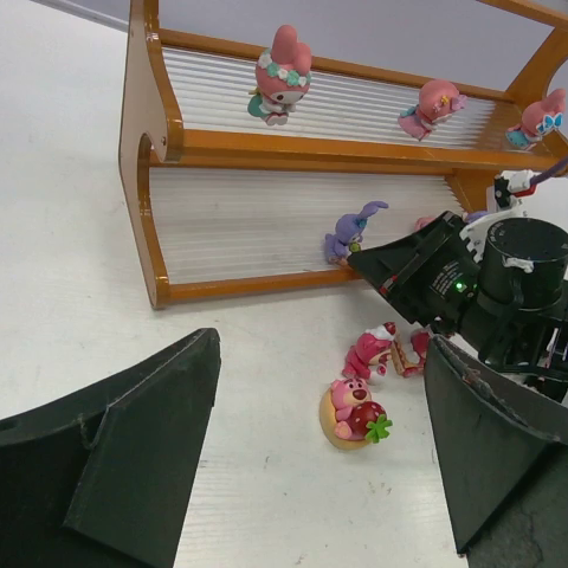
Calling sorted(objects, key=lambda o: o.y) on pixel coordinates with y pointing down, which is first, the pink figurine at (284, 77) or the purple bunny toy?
the pink figurine
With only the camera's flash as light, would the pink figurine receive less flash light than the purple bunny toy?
no
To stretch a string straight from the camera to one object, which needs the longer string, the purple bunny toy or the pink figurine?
the purple bunny toy
